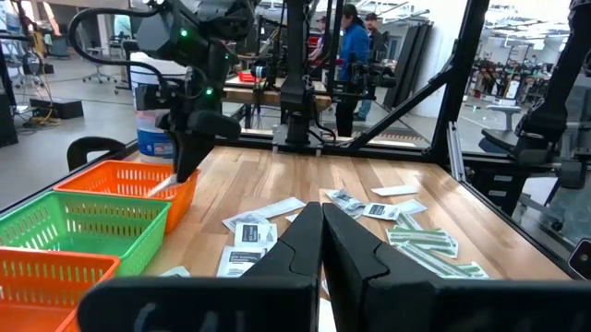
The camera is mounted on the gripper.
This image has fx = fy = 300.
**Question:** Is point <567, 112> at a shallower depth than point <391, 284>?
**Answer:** nope

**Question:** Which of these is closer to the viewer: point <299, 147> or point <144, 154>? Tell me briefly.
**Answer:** Point <144, 154>, by the look of it.

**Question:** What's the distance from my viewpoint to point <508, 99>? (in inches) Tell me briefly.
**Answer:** Its depth is about 146.2 inches.

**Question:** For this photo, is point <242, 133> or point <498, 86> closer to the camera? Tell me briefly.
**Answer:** Point <242, 133>, by the look of it.

